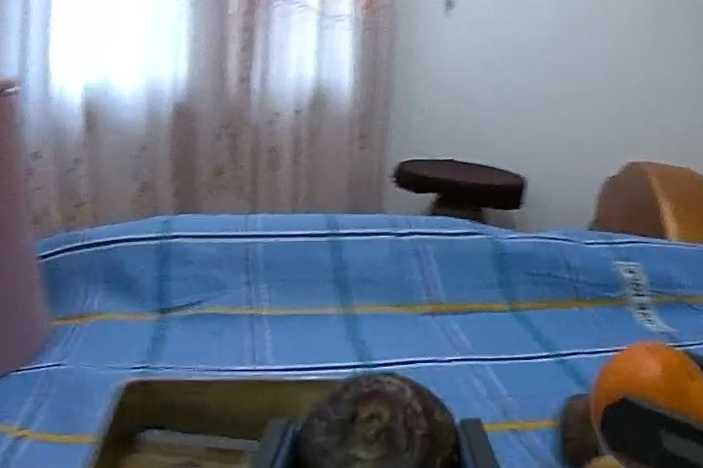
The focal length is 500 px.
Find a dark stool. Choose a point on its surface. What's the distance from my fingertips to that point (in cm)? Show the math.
Where the fingertips would meet: pixel (374, 438), depth ≈ 13.1 cm
Dark stool: pixel (463, 188), depth ≈ 206.7 cm
Ahead = object depth − fingertip depth = 206.7 − 13.1 = 193.6 cm
Right of the fingertips ≈ 37.7 cm
Down from the fingertips ≈ -53.9 cm
Distance = √(ahead² + right² + down²) = √(193.6² + 37.7² + (-53.9)²) = 204.5 cm
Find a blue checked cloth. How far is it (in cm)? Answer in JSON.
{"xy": [504, 321], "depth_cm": 43.3}
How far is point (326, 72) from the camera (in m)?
1.969
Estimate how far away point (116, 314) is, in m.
0.388
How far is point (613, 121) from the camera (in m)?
2.227
